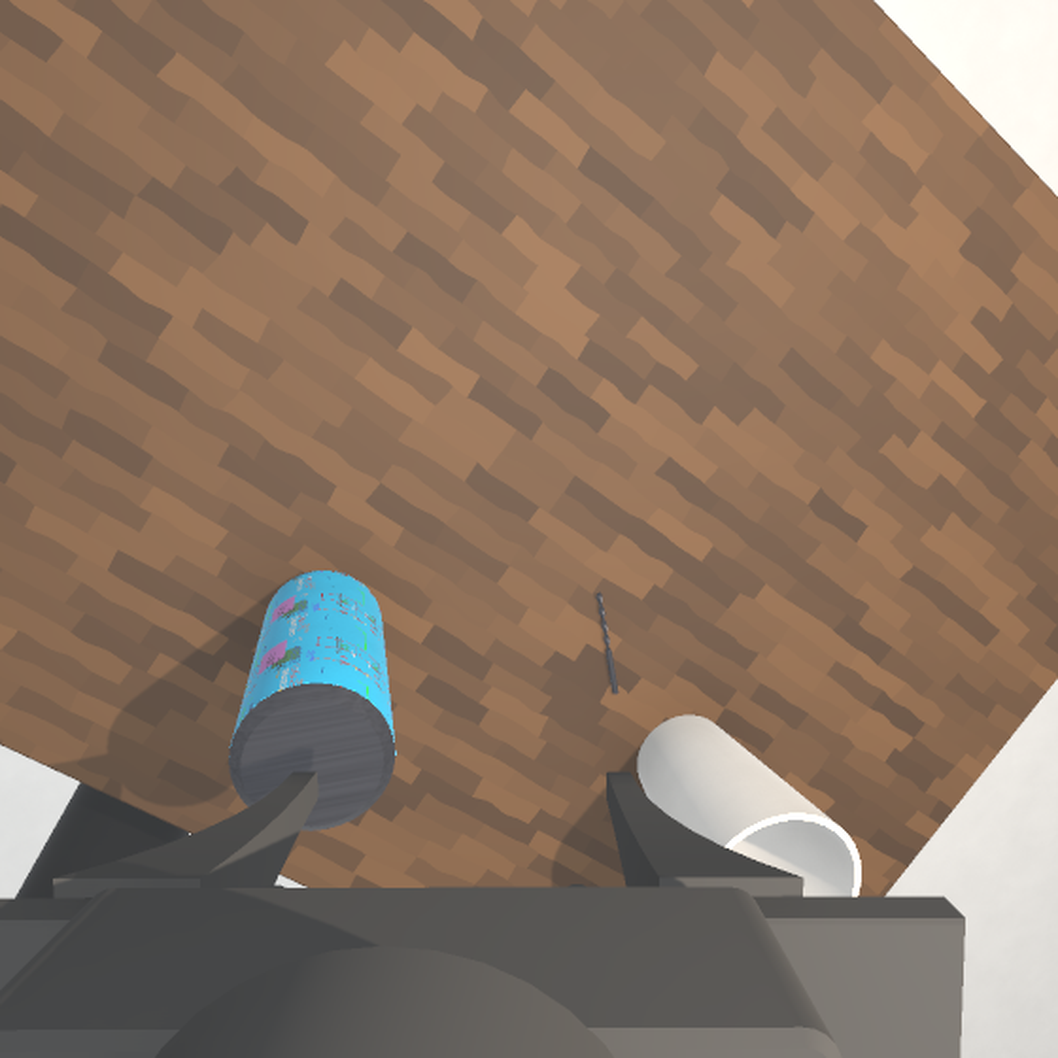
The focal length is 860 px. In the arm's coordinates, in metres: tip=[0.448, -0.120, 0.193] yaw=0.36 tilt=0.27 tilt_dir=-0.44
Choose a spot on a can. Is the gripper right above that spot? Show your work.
Can: at (318, 699)
Where the gripper would land: (395, 501)
Offset right in the image ≈ -0.031 m
Offset up in the image ≈ -0.034 m
Image right, in the arm's axes = (cos(yaw), sin(yaw)) = (cos(0.36), sin(0.36)) = (0.936, 0.352)
Image up, in the arm's axes = (-sin(yaw), cos(yaw)) = (-0.352, 0.936)
Move = offset right * image right + offset up * image up = -0.031 * (0.936, 0.352) + (-0.034) * (-0.352, 0.936) = (-0.017, -0.043) m
Target = tip + move = (0.448, -0.120) + (-0.017, -0.043) = (0.431, -0.163) m
Distance to move = sqrt((-0.017)^2 + (-0.043)^2) = 0.046 m
Lined up (within 0.02 m)? 0.046 >= 0.02, so no
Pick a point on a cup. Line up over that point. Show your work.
Cup: at (745, 802)
Where the gripper would land: (395, 501)
Offset right in the image ≈ 0.139 m
Offset up in the image ≈ -0.114 m
Image right, in the arm's axes = (cos(yaw), sin(yaw)) = (cos(0.36), sin(0.36)) = (0.936, 0.352)
Image up, in the arm's axes = (-sin(yaw), cos(yaw)) = (-0.352, 0.936)
Move = offset right * image right + offset up * image up = 0.139 * (0.936, 0.352) + (-0.114) * (-0.352, 0.936) = (0.170, -0.058) m
Target = tip + move = (0.448, -0.120) + (0.170, -0.058) = (0.618, -0.178) m
Distance to move = sqrt(0.170^2 + (-0.058)^2) = 0.180 m
Lined up before the move (within 0.02 m)? 0.180 >= 0.02, so no
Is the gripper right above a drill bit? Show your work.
Drill bit: at (607, 643)
Where the gripper would land: (395, 501)
Offset right in the image ≈ 0.104 m
Offset up in the image ≈ -0.076 m
Image right, in the arm's axes = (cos(yaw), sin(yaw)) = (cos(0.36), sin(0.36)) = (0.936, 0.352)
Image up, in the arm's axes = (-sin(yaw), cos(yaw)) = (-0.352, 0.936)
Move = offset right * image right + offset up * image up = 0.104 * (0.936, 0.352) + (-0.076) * (-0.352, 0.936) = (0.124, -0.035) m
Target = tip + move = (0.448, -0.120) + (0.124, -0.035) = (0.572, -0.155) m
Distance to move = sqrt(0.124^2 + (-0.035)^2) = 0.129 m
Lined up (within 0.02 m)? 0.129 >= 0.02, so no
